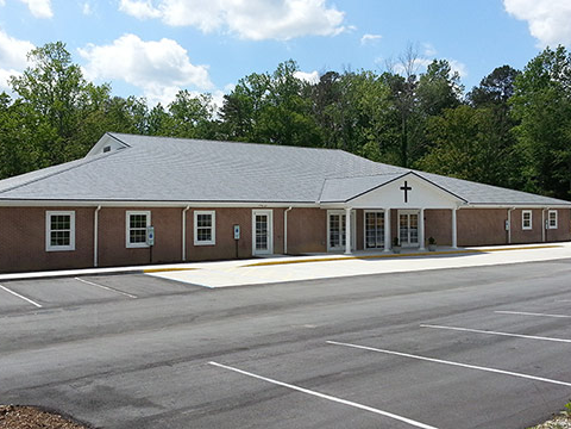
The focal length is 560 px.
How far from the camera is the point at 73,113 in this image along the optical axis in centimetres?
5523

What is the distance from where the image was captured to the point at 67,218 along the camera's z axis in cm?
2078

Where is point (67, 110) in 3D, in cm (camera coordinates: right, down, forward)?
(-2167, -1035, 5428)

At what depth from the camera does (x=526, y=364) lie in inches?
314

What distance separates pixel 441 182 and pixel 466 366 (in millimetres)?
30002

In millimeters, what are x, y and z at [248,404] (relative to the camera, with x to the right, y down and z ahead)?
(-412, 2076, 6107)

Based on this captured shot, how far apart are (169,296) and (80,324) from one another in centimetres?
407

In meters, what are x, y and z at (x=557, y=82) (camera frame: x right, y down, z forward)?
(31.94, -15.50, 68.20)

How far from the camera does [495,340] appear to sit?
9524mm

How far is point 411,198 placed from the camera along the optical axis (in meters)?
28.8

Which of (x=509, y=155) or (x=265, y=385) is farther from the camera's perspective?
(x=509, y=155)

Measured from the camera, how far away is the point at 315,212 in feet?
92.7

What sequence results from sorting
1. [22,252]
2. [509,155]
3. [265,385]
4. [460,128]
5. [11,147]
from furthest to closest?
1. [509,155]
2. [460,128]
3. [11,147]
4. [22,252]
5. [265,385]

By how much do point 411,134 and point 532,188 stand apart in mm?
14528

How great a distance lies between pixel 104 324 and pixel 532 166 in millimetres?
62617

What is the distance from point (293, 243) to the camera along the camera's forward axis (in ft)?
89.7

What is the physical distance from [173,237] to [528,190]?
52.2 meters

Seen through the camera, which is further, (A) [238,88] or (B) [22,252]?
(A) [238,88]

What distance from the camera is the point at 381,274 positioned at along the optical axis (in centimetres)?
2013

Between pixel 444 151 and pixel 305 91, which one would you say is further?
pixel 305 91

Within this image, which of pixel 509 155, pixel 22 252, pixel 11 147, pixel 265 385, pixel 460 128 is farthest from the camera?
pixel 509 155

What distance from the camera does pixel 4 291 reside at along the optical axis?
15.3 metres

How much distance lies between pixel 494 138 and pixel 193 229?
47288mm
